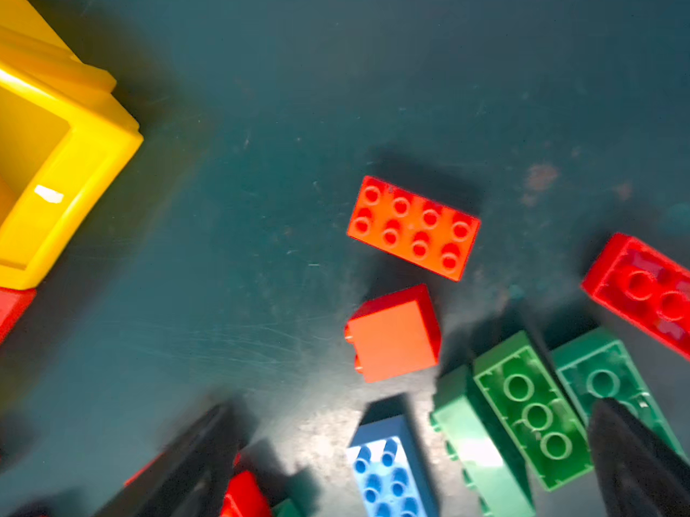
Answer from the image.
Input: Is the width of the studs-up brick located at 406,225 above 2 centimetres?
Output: Yep.
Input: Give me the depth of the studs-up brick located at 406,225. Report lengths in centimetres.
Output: The studs-up brick located at 406,225 sits about 18.6 centimetres away.
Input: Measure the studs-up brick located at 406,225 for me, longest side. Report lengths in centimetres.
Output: It's about 6.3 centimetres long.
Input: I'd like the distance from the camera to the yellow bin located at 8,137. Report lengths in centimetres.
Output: Around 24.1 centimetres.
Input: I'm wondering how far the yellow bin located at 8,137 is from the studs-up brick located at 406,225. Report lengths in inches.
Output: They're about 10.7 inches apart.
